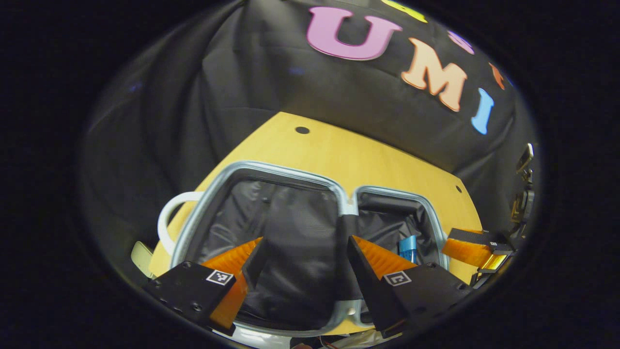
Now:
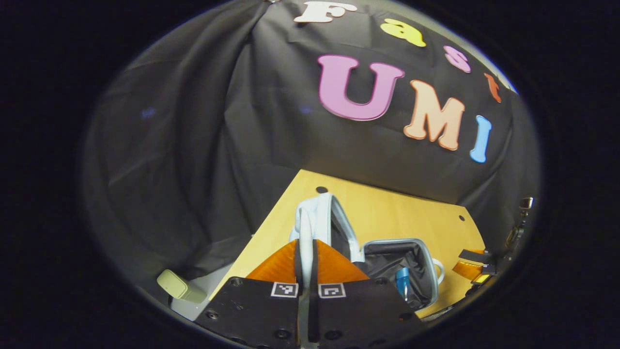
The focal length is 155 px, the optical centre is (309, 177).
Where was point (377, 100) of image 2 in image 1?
[371, 43]
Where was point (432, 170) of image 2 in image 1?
[430, 127]
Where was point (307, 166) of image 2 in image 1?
[289, 108]
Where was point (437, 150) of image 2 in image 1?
[438, 106]
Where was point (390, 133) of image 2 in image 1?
[385, 76]
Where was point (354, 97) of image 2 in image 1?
[345, 39]
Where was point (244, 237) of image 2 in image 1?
hidden
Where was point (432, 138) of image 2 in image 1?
[432, 92]
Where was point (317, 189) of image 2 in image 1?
[296, 129]
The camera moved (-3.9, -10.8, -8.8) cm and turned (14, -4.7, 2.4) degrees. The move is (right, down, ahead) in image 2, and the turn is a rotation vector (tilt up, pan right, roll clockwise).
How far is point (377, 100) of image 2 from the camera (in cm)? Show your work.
Match in image 1: (371, 43)
Lens distortion: too large to triangulate
Depth by eye ≈ 46.4 cm
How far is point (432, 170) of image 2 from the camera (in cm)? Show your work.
Match in image 1: (430, 127)
Lens distortion: too large to triangulate
Depth by eye ≈ 56.5 cm
